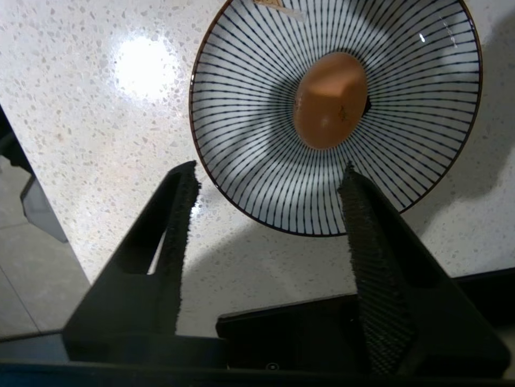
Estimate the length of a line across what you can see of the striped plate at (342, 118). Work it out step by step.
Real size ~ 18.7 cm
Endpoints: (190, 118), (475, 118)
Size in the image = 475 - 190 = 285 px
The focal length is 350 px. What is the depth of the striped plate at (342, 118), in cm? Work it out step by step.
Depth = focal length * real size / size in the image = 350 * 18.7 / 285 = 23.0 cm
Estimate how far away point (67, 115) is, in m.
0.261
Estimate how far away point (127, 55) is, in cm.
24.2
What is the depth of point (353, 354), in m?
0.350
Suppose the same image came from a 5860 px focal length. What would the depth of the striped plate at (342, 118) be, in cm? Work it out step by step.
Depth = focal length * real size / size in the image = 5860 * 18.7 / 285 = 384.5 cm
